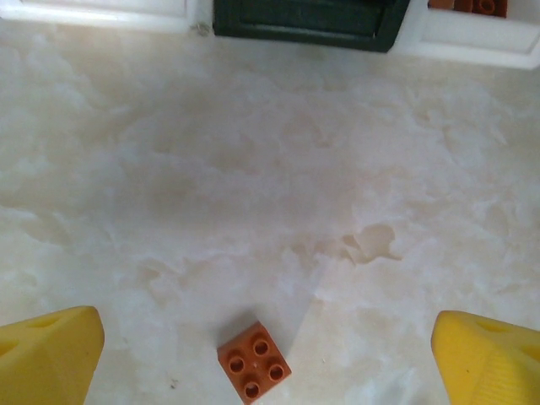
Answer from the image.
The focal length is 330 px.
Q1. gripper axis vs the brick: inside 4cm? (Y/N)
A1. N.

Q2. What's the distance from my viewpoint to the brick?
A2. Approximately 19cm.

